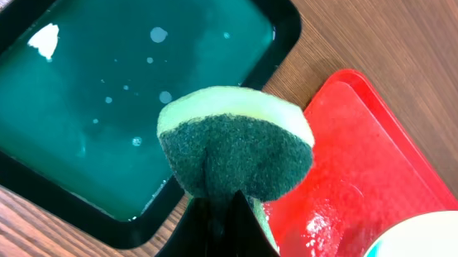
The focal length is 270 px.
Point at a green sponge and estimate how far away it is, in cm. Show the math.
Location: (235, 135)
Endpoints: (172, 171), (304, 118)
Size in pixels = sqrt((304 - 172)**2 + (171 - 118)**2) = 142 px
Physical size ~ 4.5 cm
Distance = focal length * physical size / size in pixels = 270 * 4.5 / 142 = 8.6 cm
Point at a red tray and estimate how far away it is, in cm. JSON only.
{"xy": [373, 185], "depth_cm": 37.0}
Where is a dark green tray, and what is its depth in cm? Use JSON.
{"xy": [125, 33], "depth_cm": 23.9}
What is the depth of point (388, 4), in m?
0.37
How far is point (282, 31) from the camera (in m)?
0.28
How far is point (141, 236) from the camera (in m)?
0.23
